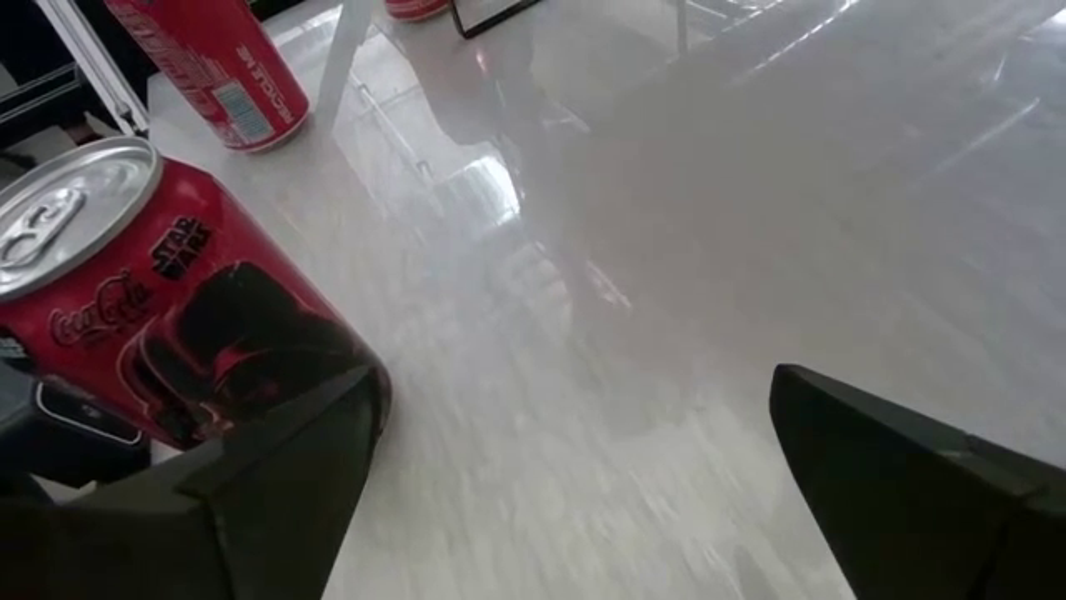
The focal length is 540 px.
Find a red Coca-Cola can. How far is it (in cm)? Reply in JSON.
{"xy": [164, 314], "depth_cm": 12.4}
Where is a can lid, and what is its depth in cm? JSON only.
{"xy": [75, 200], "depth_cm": 12.5}
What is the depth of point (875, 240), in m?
0.206
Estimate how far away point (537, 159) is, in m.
0.287
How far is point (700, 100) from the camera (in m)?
0.282
